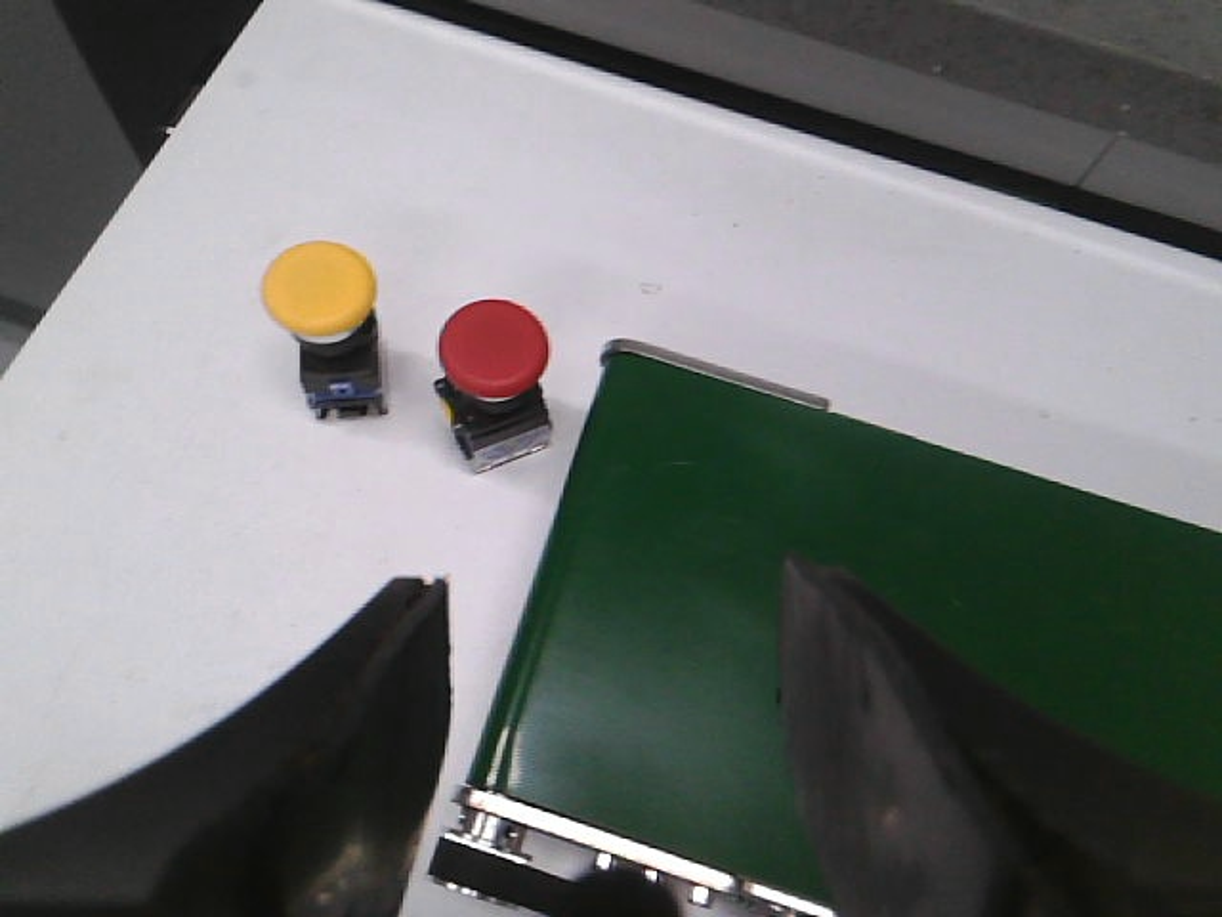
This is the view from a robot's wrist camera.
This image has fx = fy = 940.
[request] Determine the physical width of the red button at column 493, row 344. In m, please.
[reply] 0.037
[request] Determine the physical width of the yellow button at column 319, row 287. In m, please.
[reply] 0.037
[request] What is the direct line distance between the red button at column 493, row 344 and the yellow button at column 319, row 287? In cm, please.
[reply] 6.3
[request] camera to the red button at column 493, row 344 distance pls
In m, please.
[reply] 0.322
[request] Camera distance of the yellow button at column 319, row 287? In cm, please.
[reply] 32.5
